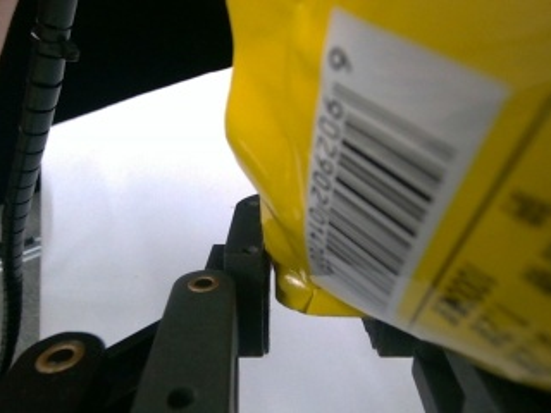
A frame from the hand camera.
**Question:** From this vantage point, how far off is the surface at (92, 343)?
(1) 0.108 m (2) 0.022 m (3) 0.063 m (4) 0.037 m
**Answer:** (3) 0.063 m

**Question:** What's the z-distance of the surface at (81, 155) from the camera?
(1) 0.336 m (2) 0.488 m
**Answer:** (1) 0.336 m

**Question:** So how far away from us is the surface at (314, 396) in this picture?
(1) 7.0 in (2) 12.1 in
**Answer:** (1) 7.0 in

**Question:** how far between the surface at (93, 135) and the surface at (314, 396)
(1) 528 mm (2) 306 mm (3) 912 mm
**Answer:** (2) 306 mm

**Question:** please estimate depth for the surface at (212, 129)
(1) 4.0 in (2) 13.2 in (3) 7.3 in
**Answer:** (2) 13.2 in

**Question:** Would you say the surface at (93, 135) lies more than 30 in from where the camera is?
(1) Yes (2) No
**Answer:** (2) No

